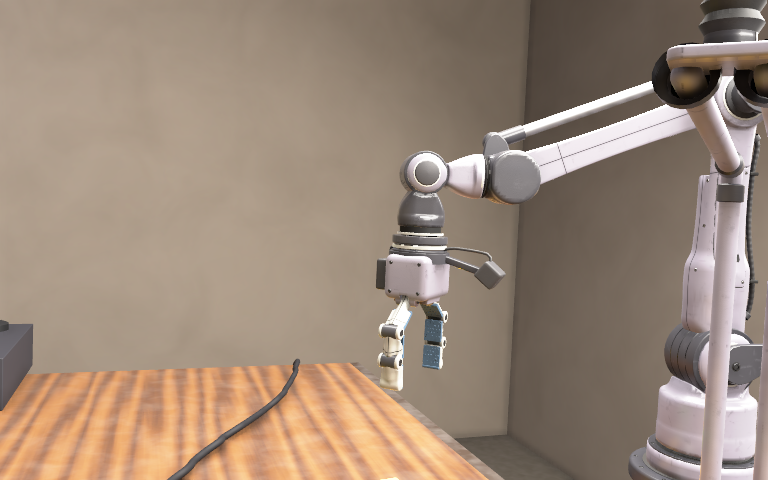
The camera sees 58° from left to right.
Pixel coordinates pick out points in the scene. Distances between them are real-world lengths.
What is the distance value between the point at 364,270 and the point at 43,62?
166.8 centimetres

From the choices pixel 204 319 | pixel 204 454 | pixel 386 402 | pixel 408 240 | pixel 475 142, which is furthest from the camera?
pixel 475 142

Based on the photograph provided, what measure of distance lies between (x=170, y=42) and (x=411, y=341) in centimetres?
180.6

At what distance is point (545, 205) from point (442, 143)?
0.596 m

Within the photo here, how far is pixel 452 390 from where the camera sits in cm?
357.5

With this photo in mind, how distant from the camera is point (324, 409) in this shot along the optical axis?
54.64 inches

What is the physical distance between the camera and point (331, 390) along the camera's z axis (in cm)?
152.9

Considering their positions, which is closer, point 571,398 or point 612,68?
point 612,68

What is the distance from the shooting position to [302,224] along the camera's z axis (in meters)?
3.261

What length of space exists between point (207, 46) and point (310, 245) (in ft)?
3.315

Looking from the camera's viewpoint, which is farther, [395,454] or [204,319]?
[204,319]

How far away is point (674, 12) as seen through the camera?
2.589 metres

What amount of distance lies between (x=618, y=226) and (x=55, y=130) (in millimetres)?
2386

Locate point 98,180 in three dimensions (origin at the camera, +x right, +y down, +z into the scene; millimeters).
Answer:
(-1225, -255, 2960)

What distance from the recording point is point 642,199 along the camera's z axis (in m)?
2.732

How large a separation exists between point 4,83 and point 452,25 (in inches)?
80.26

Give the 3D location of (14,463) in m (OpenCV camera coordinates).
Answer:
(-0.562, 0.340, 1.049)

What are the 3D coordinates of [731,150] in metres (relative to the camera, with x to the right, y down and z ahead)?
(0.278, -0.072, 0.552)

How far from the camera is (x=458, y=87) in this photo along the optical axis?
11.400 ft

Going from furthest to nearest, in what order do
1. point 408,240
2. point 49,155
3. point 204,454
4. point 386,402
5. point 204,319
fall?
point 204,319
point 49,155
point 386,402
point 204,454
point 408,240

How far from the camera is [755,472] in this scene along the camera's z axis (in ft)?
2.062

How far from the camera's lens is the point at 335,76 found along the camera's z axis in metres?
3.266
